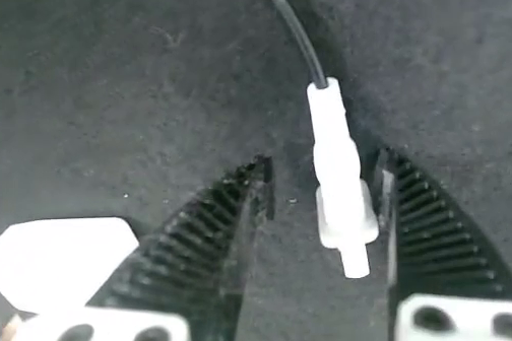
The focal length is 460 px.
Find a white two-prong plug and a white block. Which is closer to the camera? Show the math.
White two-prong plug: pixel (341, 178), depth ~ 11.4 cm
White block: pixel (57, 249), depth ~ 16.3 cm
Depths: 11.4 < 16.3
Closer: white two-prong plug
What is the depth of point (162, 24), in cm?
11.0
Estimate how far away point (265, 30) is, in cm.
10.7
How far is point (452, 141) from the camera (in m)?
0.118
